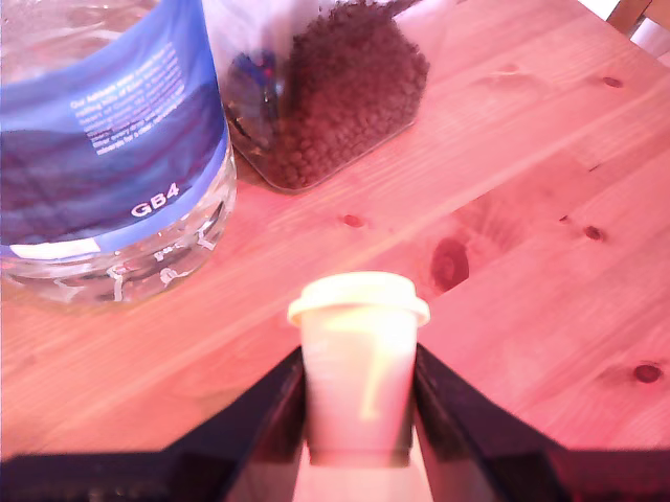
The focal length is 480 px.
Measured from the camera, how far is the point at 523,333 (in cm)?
27.8

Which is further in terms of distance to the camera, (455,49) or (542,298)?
(455,49)

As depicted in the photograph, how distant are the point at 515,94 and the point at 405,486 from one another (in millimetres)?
299

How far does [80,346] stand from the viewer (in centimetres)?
25.8

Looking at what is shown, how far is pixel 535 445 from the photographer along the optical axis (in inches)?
3.15

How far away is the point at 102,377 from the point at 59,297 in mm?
48

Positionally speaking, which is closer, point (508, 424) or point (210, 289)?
point (508, 424)

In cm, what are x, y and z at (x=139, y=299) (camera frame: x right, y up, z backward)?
(-11.1, -2.8, -27.3)

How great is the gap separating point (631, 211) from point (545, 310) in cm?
10.7

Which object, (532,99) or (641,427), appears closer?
(641,427)

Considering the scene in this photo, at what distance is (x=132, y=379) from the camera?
25.2 cm

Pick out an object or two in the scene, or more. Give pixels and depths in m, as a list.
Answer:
- capsule (358, 366): 0.104 m
- blue label (105, 158): 0.165 m

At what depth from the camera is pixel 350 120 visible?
296 millimetres

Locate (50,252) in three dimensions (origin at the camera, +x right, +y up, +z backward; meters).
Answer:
(-0.115, 0.000, -0.195)

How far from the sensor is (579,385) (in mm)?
265

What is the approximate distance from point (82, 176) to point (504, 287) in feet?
0.770

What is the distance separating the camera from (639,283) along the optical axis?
0.299m

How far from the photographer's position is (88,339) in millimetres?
260
